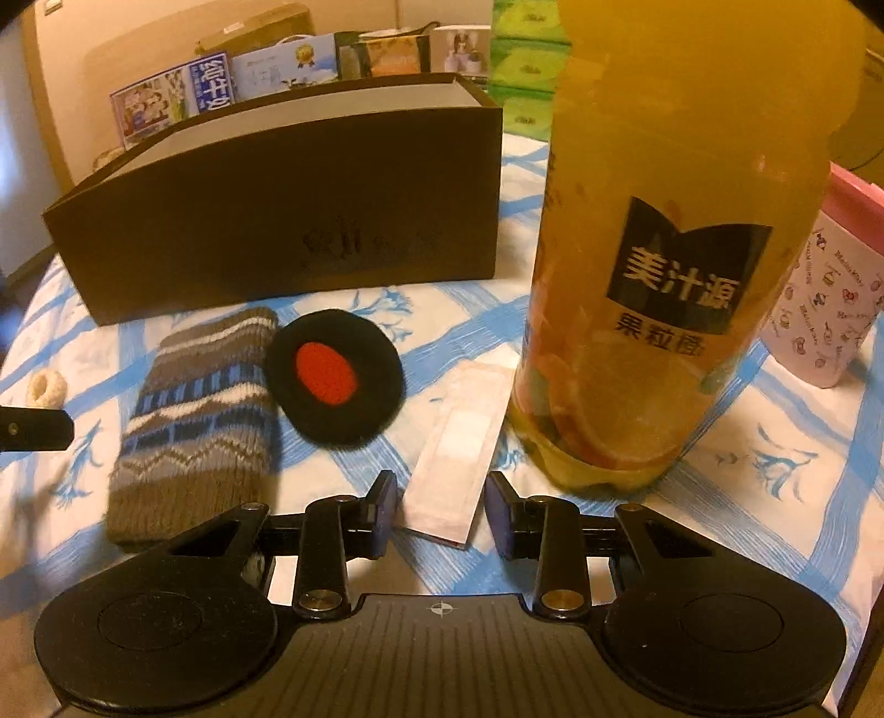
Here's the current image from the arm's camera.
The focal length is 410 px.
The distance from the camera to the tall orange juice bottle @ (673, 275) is 0.085 m.
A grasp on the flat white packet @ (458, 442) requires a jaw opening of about 0.029 m.
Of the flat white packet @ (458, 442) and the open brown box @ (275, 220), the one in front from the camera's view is the flat white packet.
